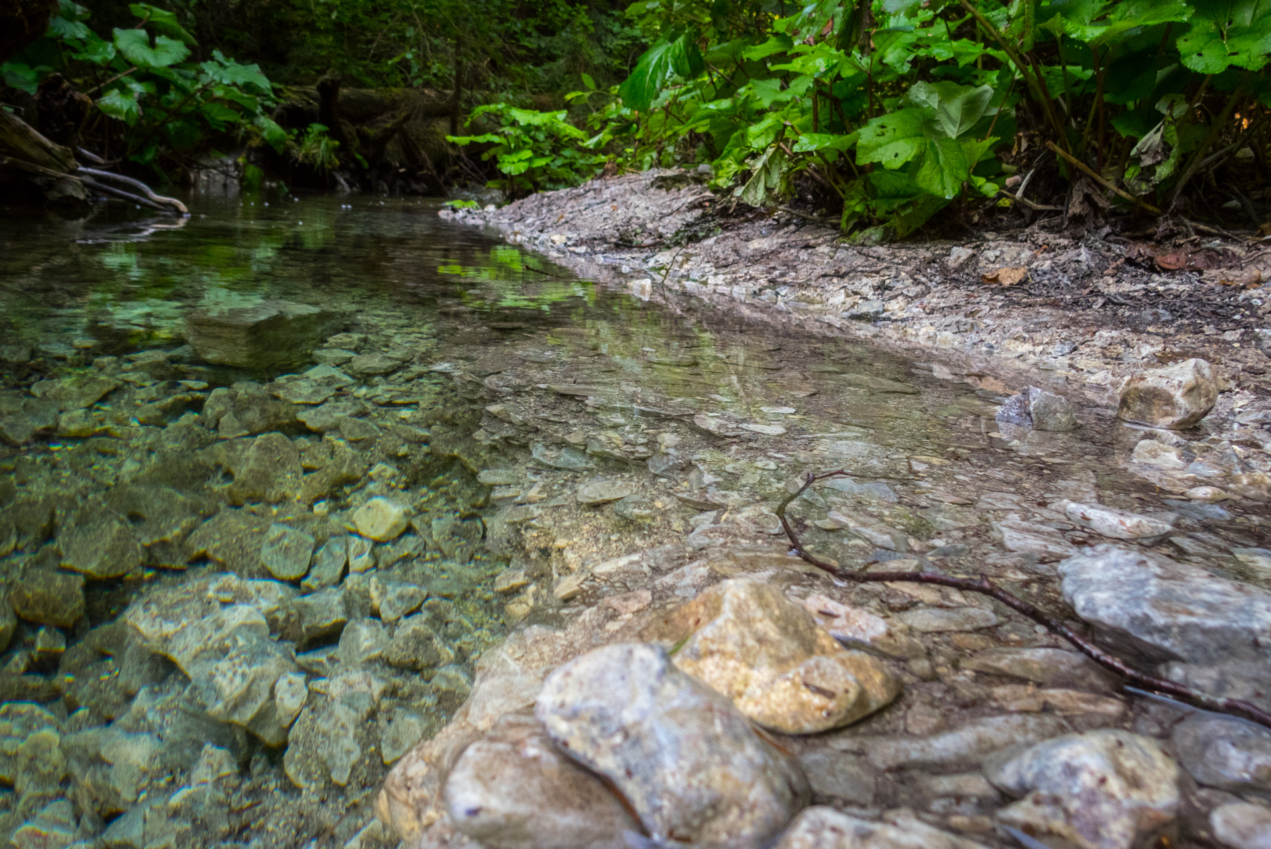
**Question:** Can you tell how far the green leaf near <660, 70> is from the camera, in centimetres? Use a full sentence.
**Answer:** The green leaf near <660, 70> has a depth from the camera of 181.8 centimetres.

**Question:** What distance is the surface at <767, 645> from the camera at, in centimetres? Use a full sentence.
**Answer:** The distance from the camera to the surface at <767, 645> is 54.0 centimetres.

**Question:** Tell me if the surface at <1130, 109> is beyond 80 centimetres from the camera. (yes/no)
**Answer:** Yes.

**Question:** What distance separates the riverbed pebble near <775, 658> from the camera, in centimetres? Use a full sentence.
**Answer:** Measured from the camera, the riverbed pebble near <775, 658> is 53.5 centimetres away.

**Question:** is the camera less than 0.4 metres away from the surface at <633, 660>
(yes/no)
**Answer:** No.

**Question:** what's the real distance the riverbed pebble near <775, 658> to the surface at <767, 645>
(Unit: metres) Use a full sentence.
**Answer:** Measured point to point, the riverbed pebble near <775, 658> and the surface at <767, 645> are 0.010 metres apart.

